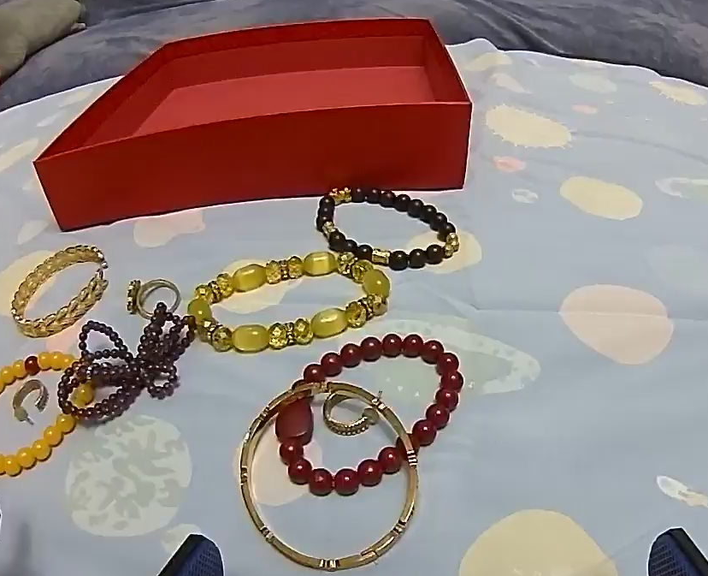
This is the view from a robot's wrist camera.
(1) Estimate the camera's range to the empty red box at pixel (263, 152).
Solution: 26.5 cm
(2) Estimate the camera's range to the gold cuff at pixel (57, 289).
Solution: 24.6 cm
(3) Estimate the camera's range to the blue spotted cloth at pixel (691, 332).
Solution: 19.0 cm
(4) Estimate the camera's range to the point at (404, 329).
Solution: 20.2 cm
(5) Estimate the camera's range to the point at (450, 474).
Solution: 15.3 cm
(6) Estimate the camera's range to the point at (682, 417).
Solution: 15.9 cm
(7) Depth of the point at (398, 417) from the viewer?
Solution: 17.1 cm
